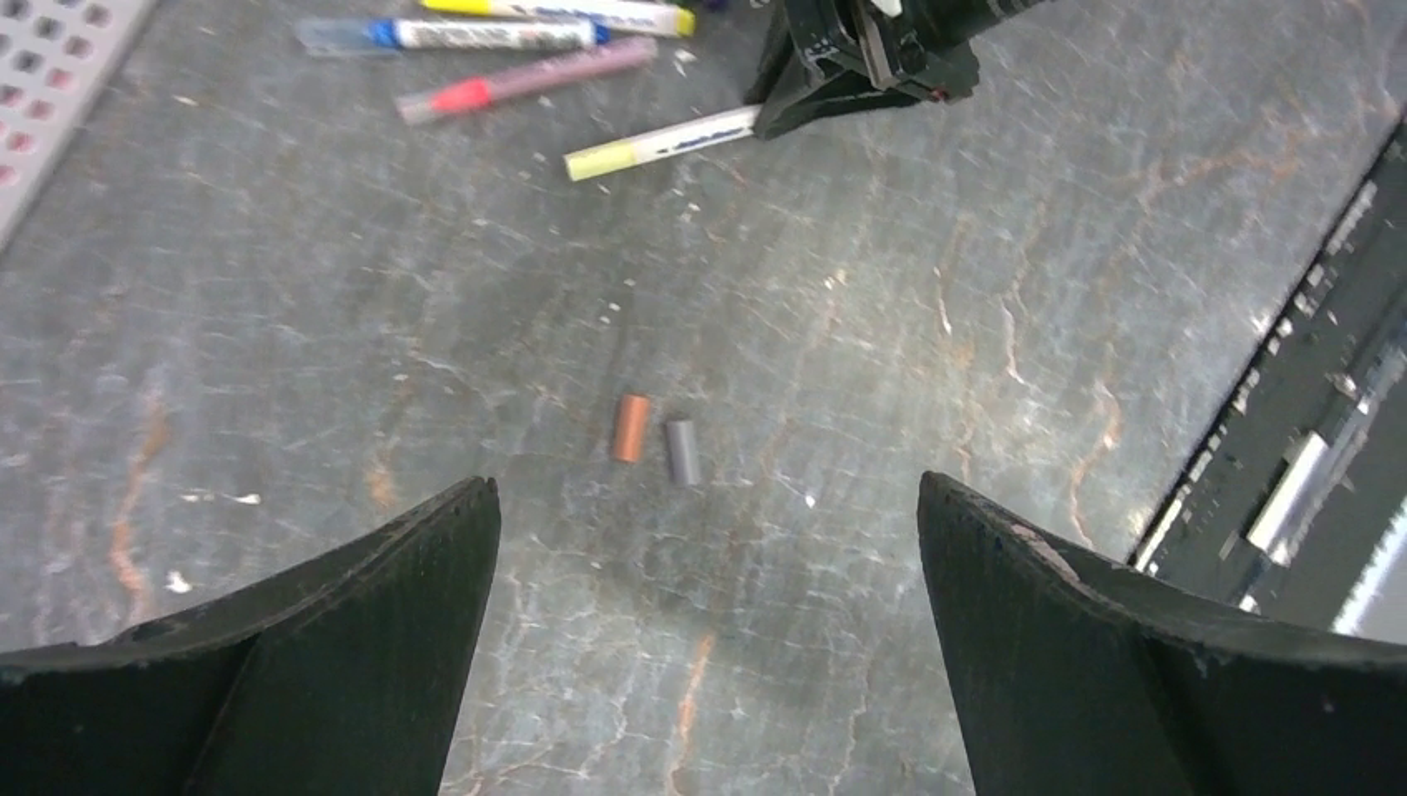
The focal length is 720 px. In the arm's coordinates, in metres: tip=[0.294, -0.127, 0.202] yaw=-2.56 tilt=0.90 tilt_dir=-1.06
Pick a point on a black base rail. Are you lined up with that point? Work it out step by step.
Black base rail: pixel (1311, 465)
Spot straight below the gripper: (677, 445)
Gap right in the image ≈ 0.341 m
Gap up in the image ≈ -0.016 m
Image right, in the arm's axes = (cos(yaw), sin(yaw)) = (cos(-2.56), sin(-2.56)) = (-0.836, -0.549)
Image up, in the arm's axes = (-sin(yaw), cos(yaw)) = (0.549, -0.836)
Move = gap right × image right + gap up × image up = 0.341 × (-0.836, -0.549) + (-0.016) × (0.549, -0.836) = (-0.294, -0.174) m
Goal = tip + move = (0.294, -0.127) + (-0.294, -0.174) = (0.000, -0.301) m
Length of the move = √((-0.294)² + (-0.174)²) = 0.342 m
Lined up (within 0.02 m)? 0.342 ≥ 0.02, so no
